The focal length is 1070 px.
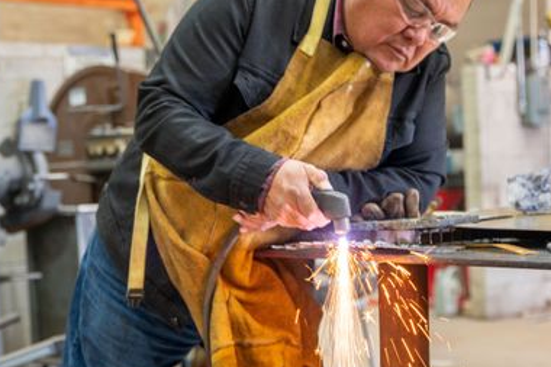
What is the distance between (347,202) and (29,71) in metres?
5.02

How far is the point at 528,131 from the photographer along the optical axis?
25.3 ft

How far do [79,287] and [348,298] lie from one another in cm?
60

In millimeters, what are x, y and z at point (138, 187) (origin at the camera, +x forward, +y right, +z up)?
(2026, -259, -8)

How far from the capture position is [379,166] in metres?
2.03

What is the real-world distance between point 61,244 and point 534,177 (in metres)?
3.38

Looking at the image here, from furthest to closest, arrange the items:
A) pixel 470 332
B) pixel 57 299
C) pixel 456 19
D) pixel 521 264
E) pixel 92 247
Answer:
pixel 470 332 → pixel 57 299 → pixel 92 247 → pixel 456 19 → pixel 521 264

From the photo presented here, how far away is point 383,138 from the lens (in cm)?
196

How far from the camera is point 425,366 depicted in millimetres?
1673

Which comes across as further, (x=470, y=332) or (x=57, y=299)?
(x=470, y=332)

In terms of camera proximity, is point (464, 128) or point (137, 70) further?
point (464, 128)

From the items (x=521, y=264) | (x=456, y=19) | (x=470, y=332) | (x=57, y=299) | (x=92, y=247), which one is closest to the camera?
(x=521, y=264)

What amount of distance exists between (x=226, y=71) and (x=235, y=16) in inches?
3.8

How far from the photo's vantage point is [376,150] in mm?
1963

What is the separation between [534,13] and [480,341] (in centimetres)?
317

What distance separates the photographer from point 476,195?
7363mm

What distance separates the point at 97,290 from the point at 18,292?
436 centimetres

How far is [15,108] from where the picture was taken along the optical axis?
6.20 m

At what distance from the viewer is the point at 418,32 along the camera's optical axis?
181 cm

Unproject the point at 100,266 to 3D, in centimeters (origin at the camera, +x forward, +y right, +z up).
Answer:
(208, -34, -16)

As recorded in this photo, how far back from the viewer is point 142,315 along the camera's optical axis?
6.60 feet

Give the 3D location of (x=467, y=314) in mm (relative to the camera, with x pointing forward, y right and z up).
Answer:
(7484, 1340, -911)

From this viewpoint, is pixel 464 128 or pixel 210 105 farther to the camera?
pixel 464 128
